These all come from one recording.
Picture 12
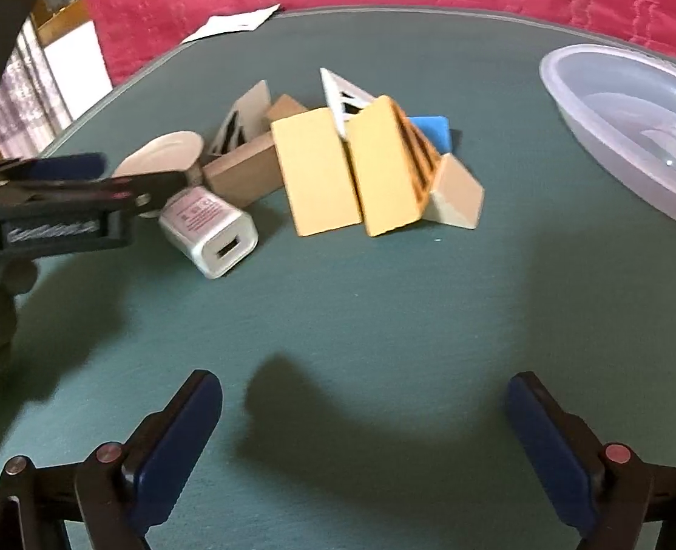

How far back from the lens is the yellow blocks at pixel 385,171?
154 mm, roughly.
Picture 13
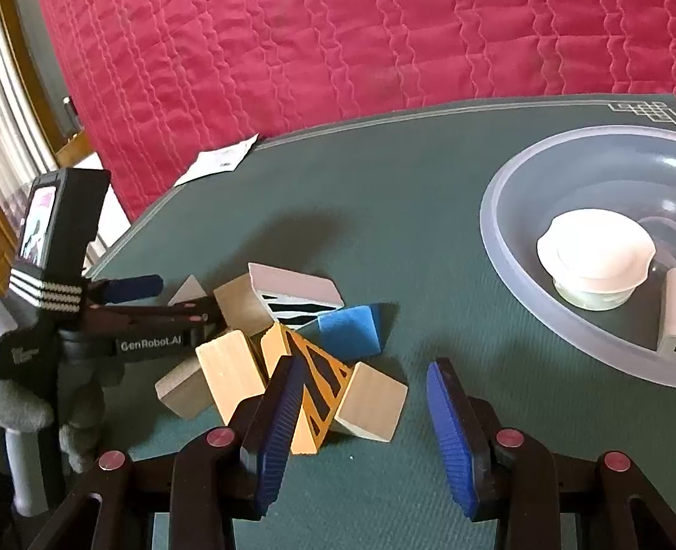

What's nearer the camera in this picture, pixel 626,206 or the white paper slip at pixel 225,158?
Pretty sure it's pixel 626,206.
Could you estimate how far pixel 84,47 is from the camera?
Approximately 606 mm.
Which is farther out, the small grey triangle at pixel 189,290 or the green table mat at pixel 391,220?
My answer is the green table mat.
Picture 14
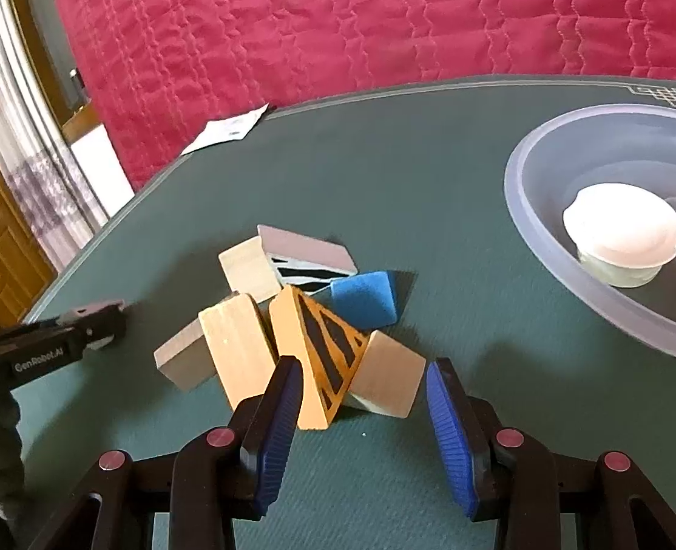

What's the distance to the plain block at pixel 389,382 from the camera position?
Roughly 146 mm.
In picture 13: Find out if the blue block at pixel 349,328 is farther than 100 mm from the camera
Yes
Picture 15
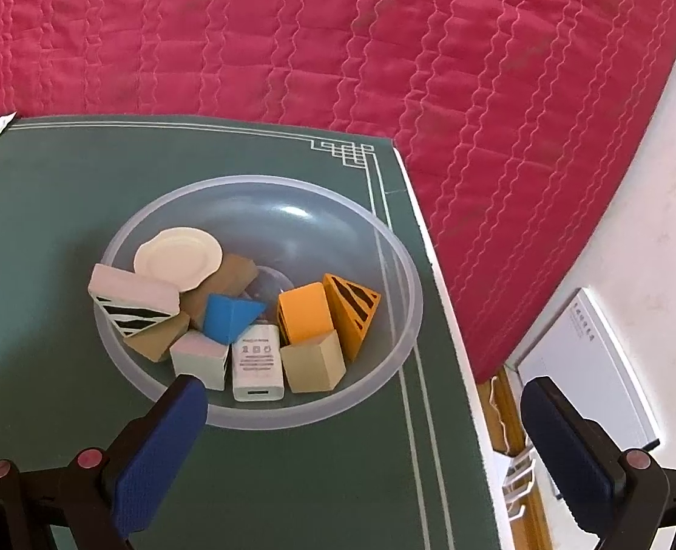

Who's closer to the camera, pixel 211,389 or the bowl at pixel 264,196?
Pixel 211,389 is closer to the camera.
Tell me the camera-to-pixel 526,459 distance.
It's about 800 mm away.
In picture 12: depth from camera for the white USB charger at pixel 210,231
It's 153 mm away.
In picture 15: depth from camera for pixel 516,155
547 mm from the camera.
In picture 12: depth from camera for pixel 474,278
Its depth is about 144 mm.
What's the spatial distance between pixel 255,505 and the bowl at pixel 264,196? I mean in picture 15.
244 mm
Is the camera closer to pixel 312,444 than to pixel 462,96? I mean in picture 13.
Yes
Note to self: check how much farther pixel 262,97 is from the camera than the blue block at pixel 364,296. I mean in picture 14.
Just about 388 mm.
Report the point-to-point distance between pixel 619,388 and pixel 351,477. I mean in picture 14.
Best guess: 113 mm.
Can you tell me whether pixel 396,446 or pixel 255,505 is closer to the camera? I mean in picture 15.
Pixel 255,505 is nearer.
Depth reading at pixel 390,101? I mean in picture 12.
About 148 mm from the camera.
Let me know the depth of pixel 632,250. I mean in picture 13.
144 mm.
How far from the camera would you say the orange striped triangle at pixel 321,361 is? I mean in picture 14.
Depth: 141 mm.
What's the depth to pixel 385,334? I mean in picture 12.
Maybe 135 mm.
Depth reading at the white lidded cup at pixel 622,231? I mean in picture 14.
139 mm, roughly.
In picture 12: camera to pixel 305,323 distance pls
143 mm from the camera.
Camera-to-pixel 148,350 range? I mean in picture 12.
I'd estimate 146 mm.
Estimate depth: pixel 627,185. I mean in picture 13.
Approximately 207 mm.
